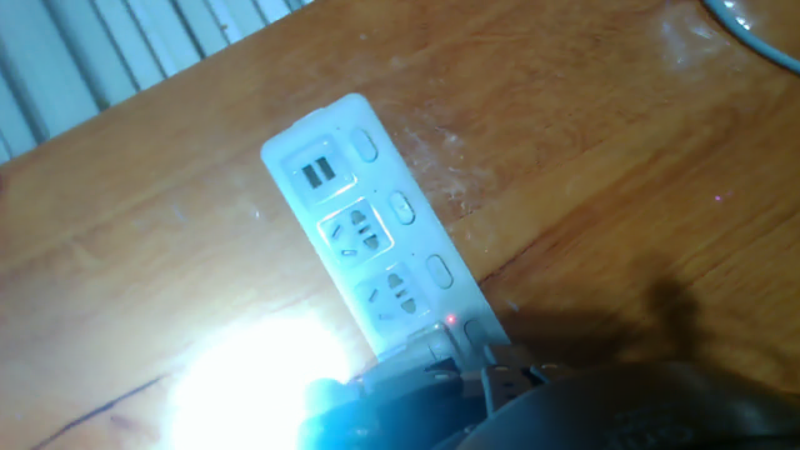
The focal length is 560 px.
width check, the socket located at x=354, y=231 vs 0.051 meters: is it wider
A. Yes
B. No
B.
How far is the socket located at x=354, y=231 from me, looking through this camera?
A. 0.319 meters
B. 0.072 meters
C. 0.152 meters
A.
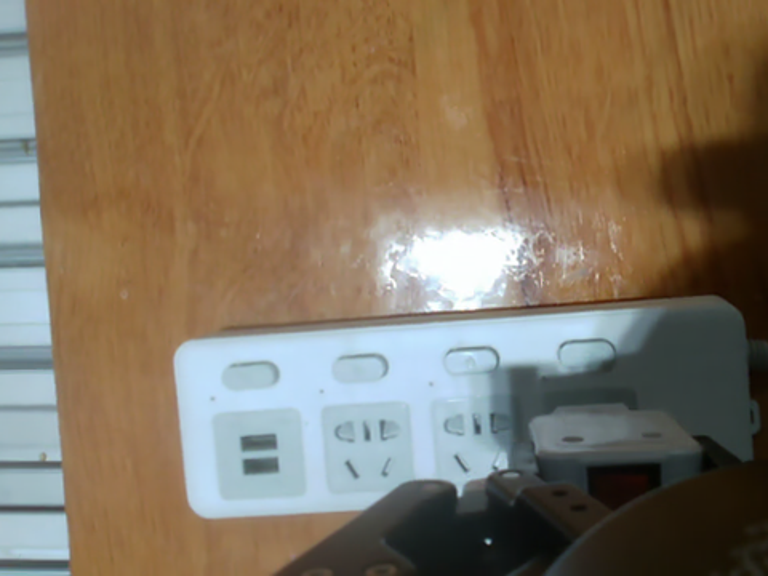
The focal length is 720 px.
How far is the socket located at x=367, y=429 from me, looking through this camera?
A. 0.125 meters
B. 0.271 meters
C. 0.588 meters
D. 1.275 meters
B.
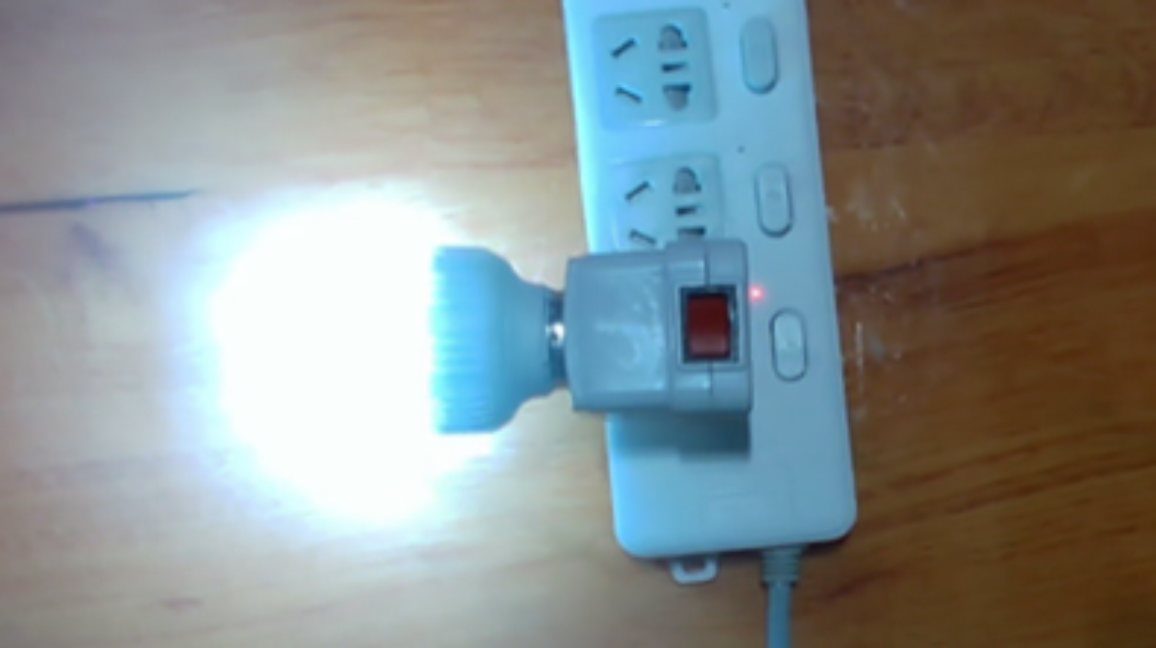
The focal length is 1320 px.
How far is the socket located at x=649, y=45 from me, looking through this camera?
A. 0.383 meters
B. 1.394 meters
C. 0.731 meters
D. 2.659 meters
A.
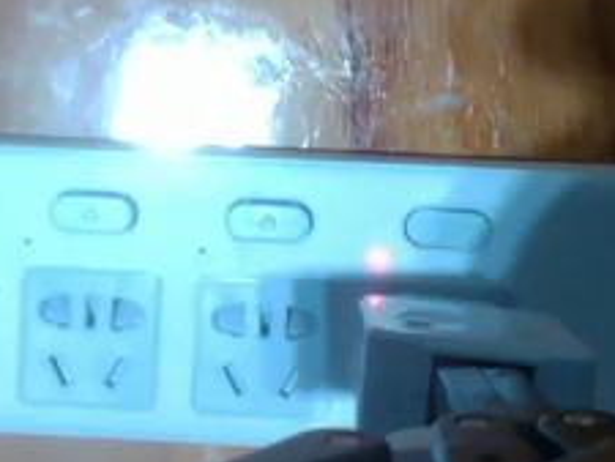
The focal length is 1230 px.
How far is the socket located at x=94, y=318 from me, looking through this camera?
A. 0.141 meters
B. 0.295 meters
B.
